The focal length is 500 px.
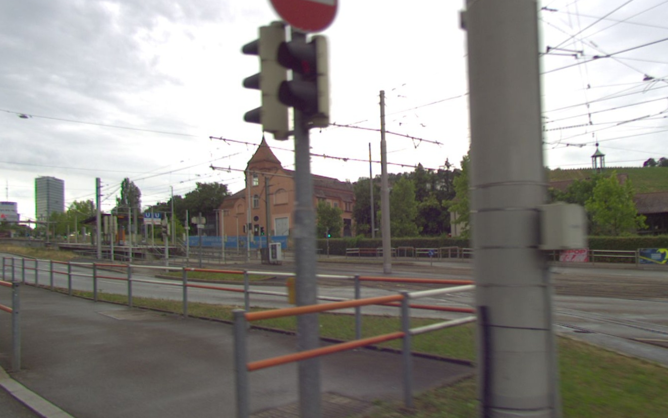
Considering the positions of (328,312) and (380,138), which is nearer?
(328,312)

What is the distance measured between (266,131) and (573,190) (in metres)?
53.6

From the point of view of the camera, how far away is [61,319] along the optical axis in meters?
10.3

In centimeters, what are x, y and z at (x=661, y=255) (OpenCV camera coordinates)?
(1943, 265, 2846)

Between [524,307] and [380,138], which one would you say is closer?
[524,307]

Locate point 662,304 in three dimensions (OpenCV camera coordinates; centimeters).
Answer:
(797, 223, 1158)

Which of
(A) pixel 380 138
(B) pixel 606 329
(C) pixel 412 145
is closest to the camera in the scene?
(B) pixel 606 329

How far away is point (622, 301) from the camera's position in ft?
39.9

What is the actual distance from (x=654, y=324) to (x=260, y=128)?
8098 mm

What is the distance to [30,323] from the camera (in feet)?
32.3

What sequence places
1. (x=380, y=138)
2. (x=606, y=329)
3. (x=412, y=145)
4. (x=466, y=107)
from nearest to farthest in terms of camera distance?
(x=466, y=107)
(x=606, y=329)
(x=380, y=138)
(x=412, y=145)

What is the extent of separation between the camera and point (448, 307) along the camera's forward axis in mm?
11599

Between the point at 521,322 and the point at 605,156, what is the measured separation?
56079 mm

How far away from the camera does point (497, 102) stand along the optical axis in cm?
322

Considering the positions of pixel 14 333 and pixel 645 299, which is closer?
pixel 14 333

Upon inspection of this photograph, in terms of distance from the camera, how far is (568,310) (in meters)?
10.6

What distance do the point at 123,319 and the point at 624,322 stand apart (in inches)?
379

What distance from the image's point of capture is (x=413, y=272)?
27595 mm

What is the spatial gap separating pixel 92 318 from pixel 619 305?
11.7 m

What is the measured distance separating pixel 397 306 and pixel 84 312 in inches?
283

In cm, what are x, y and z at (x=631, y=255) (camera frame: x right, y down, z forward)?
(1997, 300, 3225)

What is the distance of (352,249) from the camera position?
54842mm

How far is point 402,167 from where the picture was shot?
26752 millimetres
